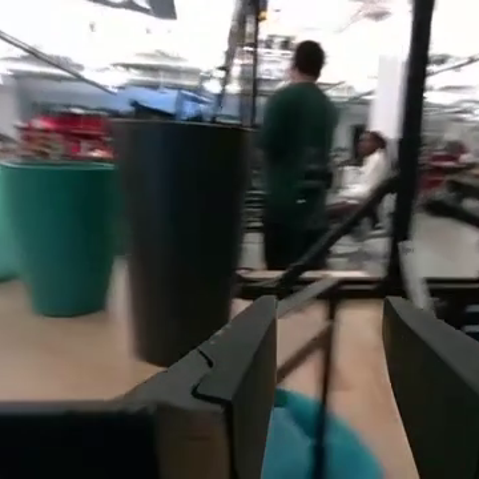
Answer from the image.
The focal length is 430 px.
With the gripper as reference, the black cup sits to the left.
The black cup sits 8.5 inches from the camera.
